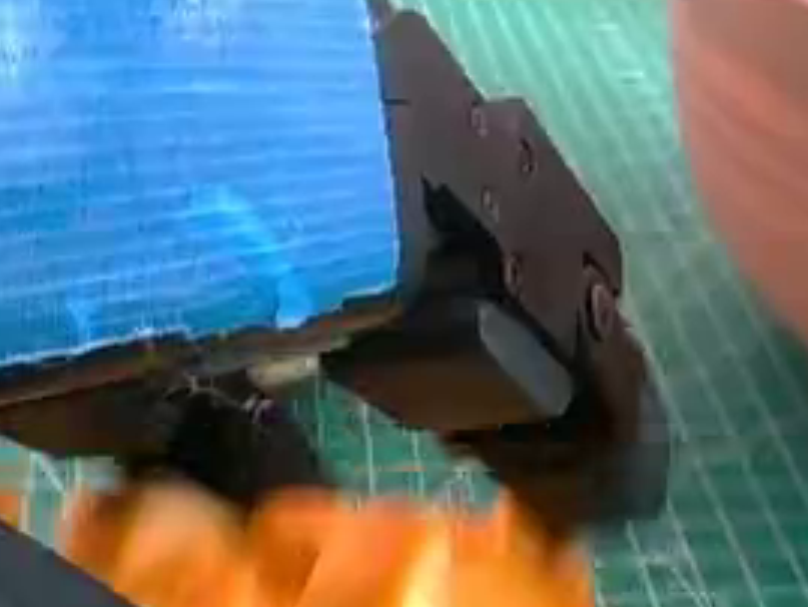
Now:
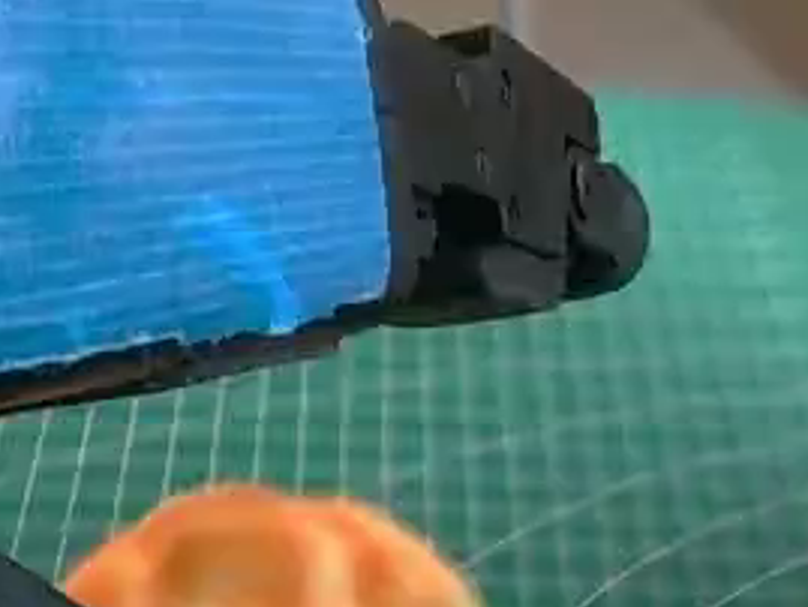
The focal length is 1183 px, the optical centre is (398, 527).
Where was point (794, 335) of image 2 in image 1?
[654, 92]
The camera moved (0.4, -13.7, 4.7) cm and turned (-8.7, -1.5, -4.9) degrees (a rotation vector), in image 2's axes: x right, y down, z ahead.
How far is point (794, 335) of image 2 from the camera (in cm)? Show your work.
In image 1: (654, 92)
Lens distortion: small
Without the rotation = (654, 92) rotated by (8.7, 1.5, 4.9) degrees = (753, -102)
Shift in y = -102 − 335 = -437 px
Pixels from centre = -102 − 527 = -629 px
Depth = (focal length × move down − pixels from centre × move ahead) / shift = (1183 × (-13.7) − (-629) × 4.7) / (-437) = (-16207.1 − (-2956.3)) / (-437) = -13250.8 / (-437) = 30.3 cm
